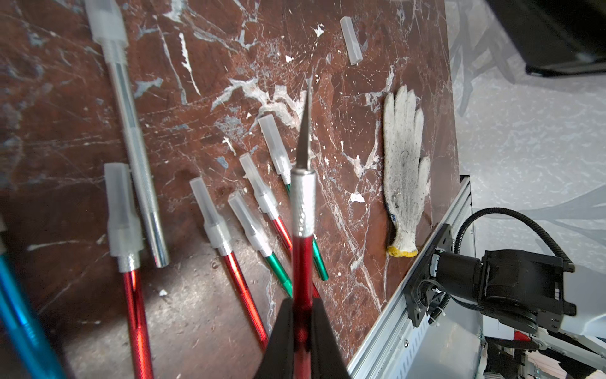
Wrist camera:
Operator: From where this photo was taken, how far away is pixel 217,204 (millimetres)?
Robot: 137 millimeters.
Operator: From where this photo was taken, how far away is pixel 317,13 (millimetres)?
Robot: 193 millimeters.
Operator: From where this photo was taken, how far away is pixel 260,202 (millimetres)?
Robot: 149 millimeters.
